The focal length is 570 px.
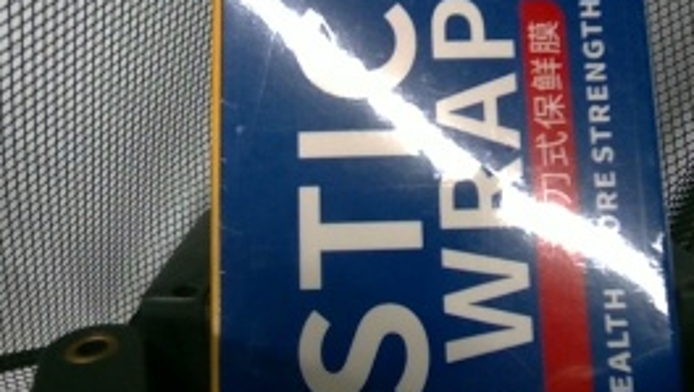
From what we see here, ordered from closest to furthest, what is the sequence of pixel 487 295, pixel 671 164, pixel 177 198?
pixel 487 295, pixel 671 164, pixel 177 198

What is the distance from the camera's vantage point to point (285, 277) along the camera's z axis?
0.071m

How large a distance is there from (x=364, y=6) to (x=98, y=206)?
0.760 feet

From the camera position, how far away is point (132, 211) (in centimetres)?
26.6

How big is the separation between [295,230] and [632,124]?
4.5 centimetres

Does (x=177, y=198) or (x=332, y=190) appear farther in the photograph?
(x=177, y=198)

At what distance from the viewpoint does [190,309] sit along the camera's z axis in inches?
2.94

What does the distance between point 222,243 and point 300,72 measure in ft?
0.078

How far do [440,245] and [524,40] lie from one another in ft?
0.093

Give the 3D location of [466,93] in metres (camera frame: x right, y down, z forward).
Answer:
(0.015, -0.013, 0.072)

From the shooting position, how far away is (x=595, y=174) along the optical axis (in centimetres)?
7.1

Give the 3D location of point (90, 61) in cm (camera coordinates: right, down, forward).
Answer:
(-12.4, -6.5, 28.1)

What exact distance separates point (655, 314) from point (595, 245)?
1.1 cm

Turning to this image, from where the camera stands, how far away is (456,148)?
0.235 feet

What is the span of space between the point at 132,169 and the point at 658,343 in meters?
0.245

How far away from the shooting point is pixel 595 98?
0.072m

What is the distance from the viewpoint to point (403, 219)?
71 millimetres

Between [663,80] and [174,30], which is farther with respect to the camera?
[174,30]

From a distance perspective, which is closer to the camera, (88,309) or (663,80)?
(663,80)

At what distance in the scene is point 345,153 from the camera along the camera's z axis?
0.072 m

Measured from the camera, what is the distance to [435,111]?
7.2 centimetres

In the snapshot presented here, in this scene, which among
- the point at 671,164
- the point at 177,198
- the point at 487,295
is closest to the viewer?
the point at 487,295

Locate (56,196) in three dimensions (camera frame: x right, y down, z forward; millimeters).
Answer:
(-139, 0, 278)
